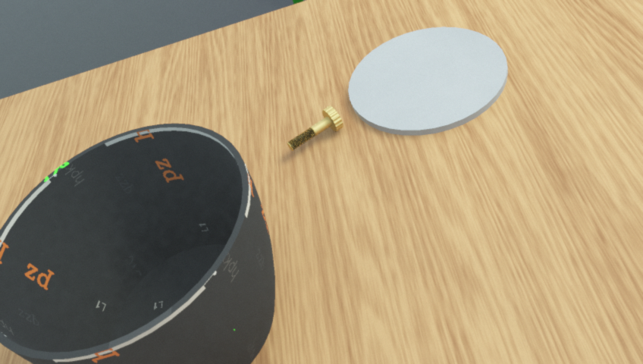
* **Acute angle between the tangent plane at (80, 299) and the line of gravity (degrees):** 14°
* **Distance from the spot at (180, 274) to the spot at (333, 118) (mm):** 116 mm
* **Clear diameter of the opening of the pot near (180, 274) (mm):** 104 mm
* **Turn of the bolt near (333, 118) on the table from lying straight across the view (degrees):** 32°
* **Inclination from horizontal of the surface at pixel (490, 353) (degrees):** 0°
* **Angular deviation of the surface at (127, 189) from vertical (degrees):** 8°
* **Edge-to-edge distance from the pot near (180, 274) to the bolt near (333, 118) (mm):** 61 mm
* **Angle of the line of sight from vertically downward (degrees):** 45°
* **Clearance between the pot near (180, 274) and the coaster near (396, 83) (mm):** 95 mm
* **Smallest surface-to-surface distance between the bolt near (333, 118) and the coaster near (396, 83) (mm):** 12 mm
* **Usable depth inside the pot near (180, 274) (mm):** 68 mm
